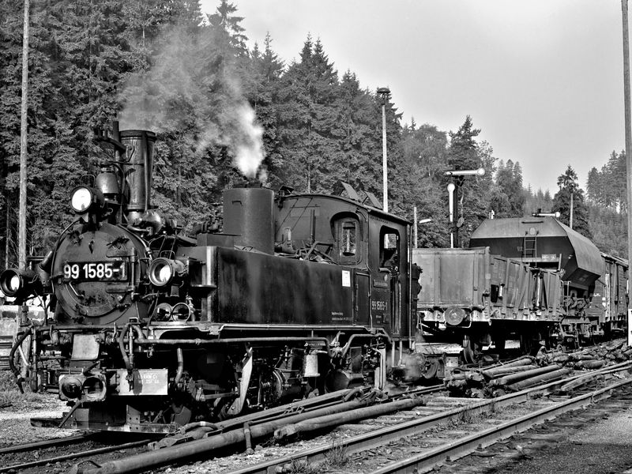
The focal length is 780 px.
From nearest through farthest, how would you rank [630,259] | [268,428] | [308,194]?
[268,428] → [308,194] → [630,259]

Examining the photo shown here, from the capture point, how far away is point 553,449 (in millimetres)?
8206

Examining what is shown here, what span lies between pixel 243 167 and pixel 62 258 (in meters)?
5.14

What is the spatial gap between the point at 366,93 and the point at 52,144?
38663 millimetres

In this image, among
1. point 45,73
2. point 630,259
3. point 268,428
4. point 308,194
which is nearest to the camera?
point 268,428

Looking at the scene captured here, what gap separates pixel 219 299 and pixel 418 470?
2.78m

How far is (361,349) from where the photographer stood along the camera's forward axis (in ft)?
37.8

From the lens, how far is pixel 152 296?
8.26 m

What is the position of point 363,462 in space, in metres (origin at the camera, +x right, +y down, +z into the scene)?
(0.45, 2.16, 7.47)

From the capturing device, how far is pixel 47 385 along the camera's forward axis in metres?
8.40

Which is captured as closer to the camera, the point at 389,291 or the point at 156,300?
the point at 156,300

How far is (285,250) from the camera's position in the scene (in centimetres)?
1032

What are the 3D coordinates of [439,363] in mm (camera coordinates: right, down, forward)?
(2334, 2379, 14713)

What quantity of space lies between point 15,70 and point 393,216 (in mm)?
24157

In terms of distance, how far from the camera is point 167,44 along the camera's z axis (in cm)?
2052

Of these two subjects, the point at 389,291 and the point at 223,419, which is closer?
the point at 223,419

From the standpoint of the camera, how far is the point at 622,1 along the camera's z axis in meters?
25.6

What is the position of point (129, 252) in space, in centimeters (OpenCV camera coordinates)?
(-199, 17, 834)

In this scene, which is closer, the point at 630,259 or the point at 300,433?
the point at 300,433

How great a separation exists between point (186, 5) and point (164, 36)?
6.28m

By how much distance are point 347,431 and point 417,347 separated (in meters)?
6.16

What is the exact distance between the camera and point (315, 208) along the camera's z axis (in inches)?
449

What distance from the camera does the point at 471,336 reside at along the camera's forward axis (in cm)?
1759
